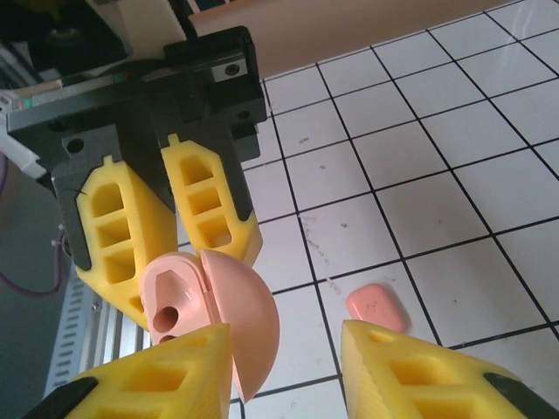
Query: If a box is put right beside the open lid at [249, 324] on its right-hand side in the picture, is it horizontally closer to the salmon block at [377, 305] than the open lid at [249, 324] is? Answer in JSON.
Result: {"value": "yes"}
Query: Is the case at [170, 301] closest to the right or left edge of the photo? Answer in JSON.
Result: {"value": "left"}
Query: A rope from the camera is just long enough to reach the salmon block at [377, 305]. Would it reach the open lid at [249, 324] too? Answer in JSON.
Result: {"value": "yes"}
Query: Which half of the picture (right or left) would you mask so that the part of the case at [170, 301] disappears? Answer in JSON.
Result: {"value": "left"}
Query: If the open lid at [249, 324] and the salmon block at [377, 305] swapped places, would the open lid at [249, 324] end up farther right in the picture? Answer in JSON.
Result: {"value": "yes"}
